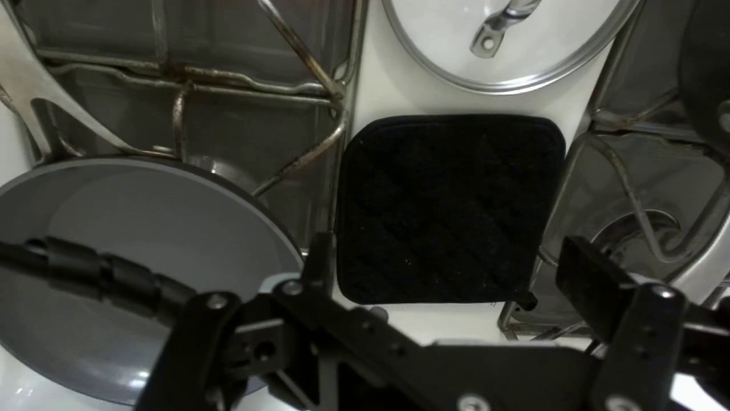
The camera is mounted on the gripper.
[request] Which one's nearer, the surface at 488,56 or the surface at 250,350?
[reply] the surface at 250,350
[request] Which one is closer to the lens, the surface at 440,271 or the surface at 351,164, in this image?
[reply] the surface at 351,164
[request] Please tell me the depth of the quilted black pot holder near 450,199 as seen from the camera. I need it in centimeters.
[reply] around 32.3cm
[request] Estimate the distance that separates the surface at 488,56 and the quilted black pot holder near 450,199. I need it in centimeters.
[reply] around 10.5cm
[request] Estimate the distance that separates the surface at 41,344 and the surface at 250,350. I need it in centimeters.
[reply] around 27.0cm
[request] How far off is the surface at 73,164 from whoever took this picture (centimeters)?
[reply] around 20.7cm
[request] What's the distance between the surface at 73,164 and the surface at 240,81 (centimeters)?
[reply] around 11.1cm
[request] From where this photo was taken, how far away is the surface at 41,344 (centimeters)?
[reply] around 29.0cm
